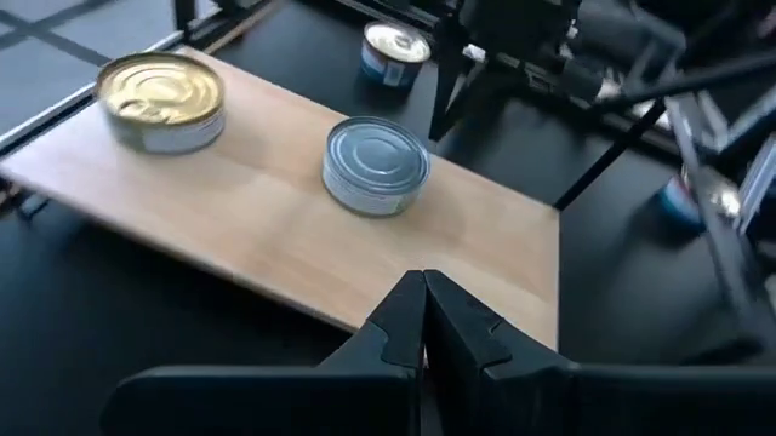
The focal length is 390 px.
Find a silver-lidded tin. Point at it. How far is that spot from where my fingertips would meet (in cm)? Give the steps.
Where the fingertips would meet: at (426, 290), depth ≈ 11.0 cm
Silver-lidded tin: at (377, 162), depth ≈ 31.7 cm
Forward = object depth − fingertip depth = 31.7 − 11.0 = 20.7 cm
Right of the fingertips ≈ -2.0 cm
Down from the fingertips ≈ -6.6 cm
Straight-line distance = √(forward² + right² + down²) = √(20.7² + (-2.0)² + (-6.6)²) = 21.8 cm
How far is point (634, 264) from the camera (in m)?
0.447
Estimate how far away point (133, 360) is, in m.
0.251
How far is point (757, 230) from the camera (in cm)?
65.2
